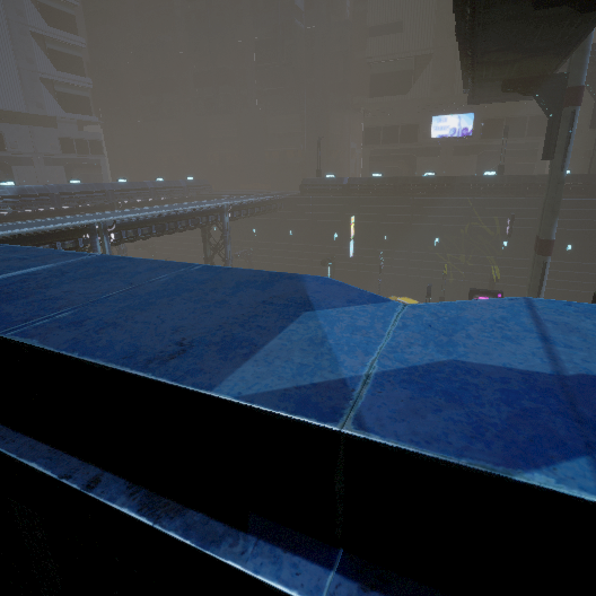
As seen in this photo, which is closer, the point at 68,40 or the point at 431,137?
the point at 431,137

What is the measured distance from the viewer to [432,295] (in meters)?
41.7

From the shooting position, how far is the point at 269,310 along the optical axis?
1554 millimetres

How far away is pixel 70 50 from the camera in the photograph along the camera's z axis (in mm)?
58215

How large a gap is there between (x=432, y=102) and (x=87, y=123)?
59.0m

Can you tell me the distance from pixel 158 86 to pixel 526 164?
59132 mm

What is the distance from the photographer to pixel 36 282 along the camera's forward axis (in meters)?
2.05

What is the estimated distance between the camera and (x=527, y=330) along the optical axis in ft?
4.32

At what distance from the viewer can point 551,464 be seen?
0.72m

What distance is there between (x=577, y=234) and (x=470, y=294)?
1623 cm

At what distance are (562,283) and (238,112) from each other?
5291cm

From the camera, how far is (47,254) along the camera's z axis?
2793 millimetres

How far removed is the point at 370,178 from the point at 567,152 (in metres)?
21.7

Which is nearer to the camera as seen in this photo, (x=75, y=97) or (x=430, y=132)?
(x=430, y=132)

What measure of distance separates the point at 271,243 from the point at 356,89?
2840 centimetres

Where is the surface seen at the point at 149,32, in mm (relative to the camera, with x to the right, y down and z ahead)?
(-26020, -46576, 61980)

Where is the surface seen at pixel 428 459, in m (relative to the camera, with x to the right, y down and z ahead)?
(0.27, 0.34, 0.76)

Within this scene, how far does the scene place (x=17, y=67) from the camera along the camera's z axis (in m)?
51.4

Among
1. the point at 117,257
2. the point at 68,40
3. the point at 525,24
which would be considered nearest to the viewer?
the point at 117,257

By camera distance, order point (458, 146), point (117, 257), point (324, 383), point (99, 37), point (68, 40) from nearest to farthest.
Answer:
point (324, 383), point (117, 257), point (458, 146), point (68, 40), point (99, 37)

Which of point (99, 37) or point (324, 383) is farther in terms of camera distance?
point (99, 37)

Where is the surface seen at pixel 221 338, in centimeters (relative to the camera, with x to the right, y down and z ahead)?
(-28, 14, 131)

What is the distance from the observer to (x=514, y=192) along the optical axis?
117 feet
